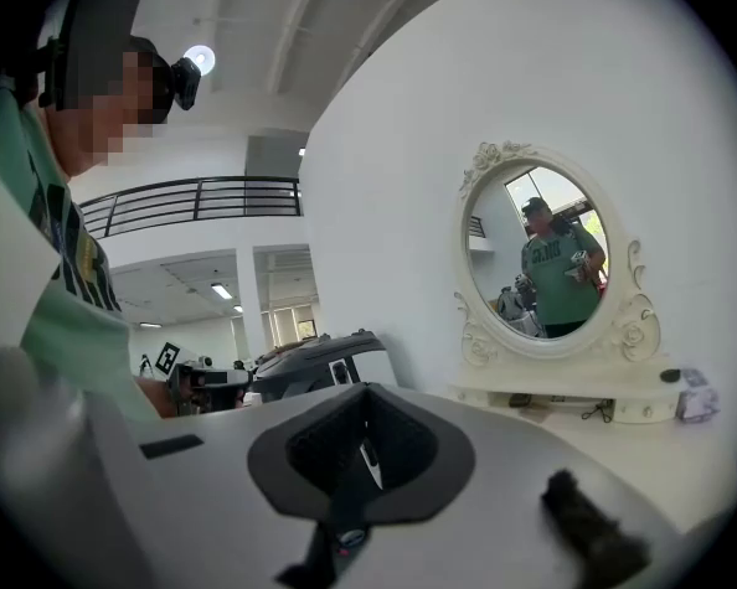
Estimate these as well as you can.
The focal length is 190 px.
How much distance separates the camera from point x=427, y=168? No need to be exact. around 0.7 metres
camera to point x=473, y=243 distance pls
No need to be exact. around 0.7 metres
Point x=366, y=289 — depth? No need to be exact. around 1.4 metres
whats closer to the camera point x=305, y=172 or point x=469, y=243 point x=469, y=243
